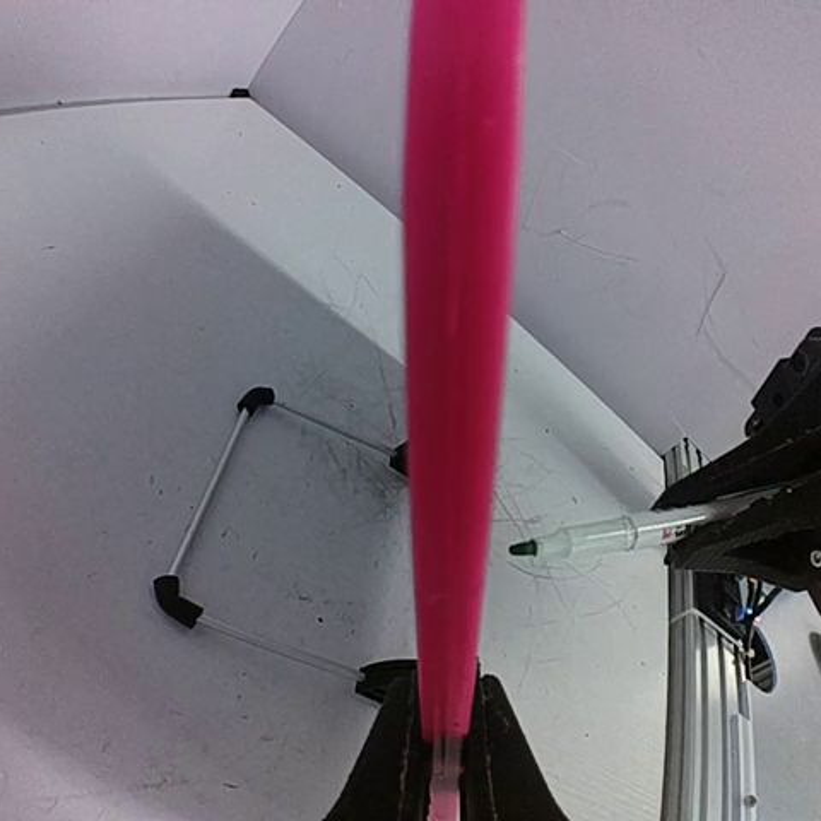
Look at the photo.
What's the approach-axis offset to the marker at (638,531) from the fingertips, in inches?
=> About 2.1 in along the axis.
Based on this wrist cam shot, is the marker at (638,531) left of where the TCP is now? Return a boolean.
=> false
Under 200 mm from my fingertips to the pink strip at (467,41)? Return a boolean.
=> true
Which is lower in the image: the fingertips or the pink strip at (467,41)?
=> In the image, the fingertips appear lower than the pink strip at (467,41).
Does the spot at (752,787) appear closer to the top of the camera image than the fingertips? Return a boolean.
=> False.
